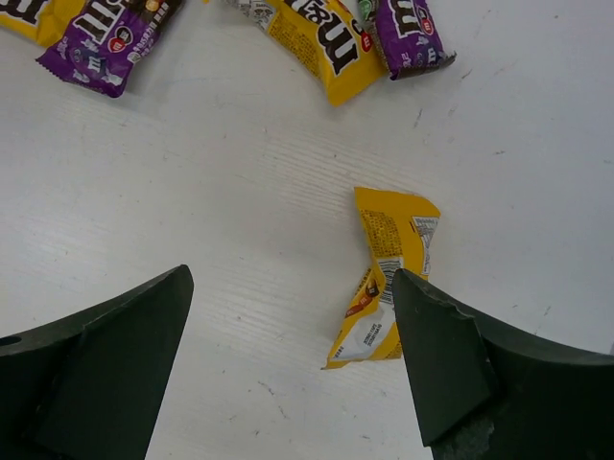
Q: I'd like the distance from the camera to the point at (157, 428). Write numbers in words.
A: twenty-nine centimetres
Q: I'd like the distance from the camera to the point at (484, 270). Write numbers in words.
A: twenty-seven centimetres
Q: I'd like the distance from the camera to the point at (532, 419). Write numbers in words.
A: six centimetres
